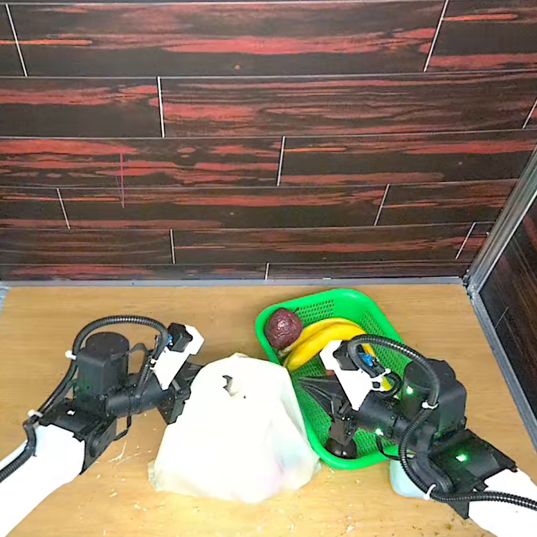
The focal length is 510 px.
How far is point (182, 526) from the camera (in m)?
0.867
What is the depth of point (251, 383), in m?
0.796
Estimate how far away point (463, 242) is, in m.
1.173
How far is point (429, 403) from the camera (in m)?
0.566
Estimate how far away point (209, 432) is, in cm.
74.5
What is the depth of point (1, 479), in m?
0.508
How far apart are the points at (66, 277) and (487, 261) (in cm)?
101.0
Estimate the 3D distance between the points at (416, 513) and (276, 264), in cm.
62.0
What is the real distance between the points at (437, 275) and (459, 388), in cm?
76.5
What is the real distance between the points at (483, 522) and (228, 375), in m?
0.374
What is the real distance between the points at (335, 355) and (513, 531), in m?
0.262
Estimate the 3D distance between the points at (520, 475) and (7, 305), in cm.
105.9
